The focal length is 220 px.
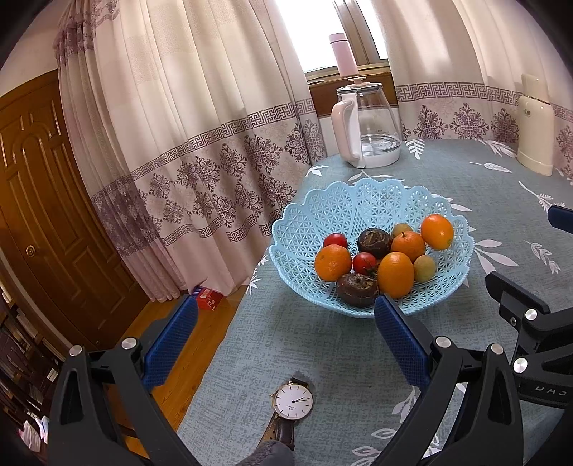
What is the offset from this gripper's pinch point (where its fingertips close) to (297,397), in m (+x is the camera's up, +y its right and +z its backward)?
(-0.089, 0.010, -0.005)

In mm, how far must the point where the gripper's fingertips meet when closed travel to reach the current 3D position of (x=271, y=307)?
107

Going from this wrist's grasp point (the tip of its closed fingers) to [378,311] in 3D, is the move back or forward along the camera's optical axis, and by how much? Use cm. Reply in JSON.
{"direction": "back", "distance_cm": 2.8}

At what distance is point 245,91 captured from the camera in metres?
0.587

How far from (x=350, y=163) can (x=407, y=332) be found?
0.477 m

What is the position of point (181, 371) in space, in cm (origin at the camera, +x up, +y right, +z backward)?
(-72.0, -54.3, -90.7)

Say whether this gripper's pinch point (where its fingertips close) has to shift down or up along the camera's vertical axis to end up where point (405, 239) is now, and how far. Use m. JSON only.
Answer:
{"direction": "up", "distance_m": 0.030}

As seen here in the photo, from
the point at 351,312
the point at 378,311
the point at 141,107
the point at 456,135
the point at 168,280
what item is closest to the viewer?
the point at 378,311

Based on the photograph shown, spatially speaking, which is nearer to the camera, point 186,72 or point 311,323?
point 311,323

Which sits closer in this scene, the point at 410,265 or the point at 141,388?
the point at 141,388

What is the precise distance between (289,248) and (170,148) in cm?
84.8

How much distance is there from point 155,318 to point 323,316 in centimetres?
155.2

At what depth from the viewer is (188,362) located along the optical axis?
3.119ft

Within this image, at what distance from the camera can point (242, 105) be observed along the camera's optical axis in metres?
0.642

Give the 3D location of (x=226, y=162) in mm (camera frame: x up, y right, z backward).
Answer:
(264, -211, -755)

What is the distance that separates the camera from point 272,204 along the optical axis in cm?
82.7

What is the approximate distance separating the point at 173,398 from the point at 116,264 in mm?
1043

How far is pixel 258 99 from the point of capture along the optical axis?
59.4 cm

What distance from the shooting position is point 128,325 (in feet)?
4.276

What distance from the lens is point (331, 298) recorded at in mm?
199

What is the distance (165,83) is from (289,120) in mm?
520

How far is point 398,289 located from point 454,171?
340 millimetres

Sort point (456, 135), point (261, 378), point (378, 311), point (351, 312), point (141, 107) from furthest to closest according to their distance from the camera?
point (141, 107) → point (456, 135) → point (261, 378) → point (351, 312) → point (378, 311)

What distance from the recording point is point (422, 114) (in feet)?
1.605

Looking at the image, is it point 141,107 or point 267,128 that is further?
point 141,107

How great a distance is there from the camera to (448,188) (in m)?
0.302

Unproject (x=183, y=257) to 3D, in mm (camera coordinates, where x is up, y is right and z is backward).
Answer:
(-130, -580, -1167)
